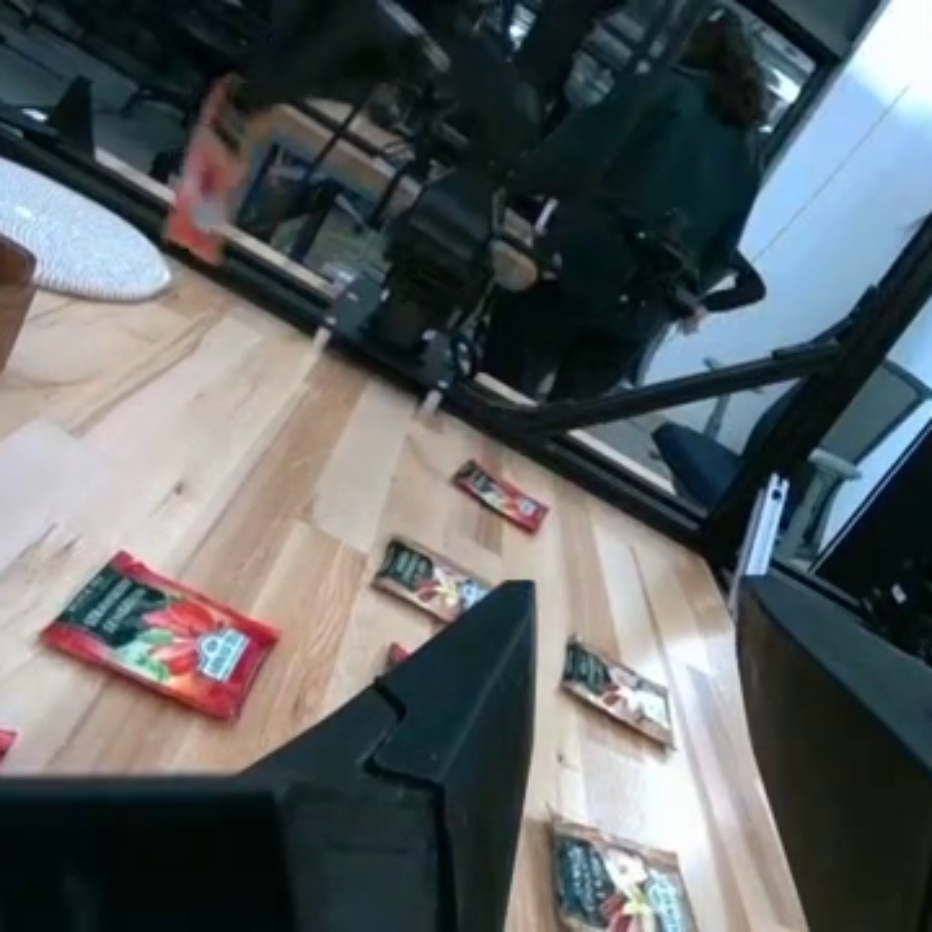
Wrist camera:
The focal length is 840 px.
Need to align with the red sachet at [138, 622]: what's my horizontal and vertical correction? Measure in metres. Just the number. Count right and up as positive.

[-0.179, -0.110]

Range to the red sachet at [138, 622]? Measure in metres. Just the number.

0.327

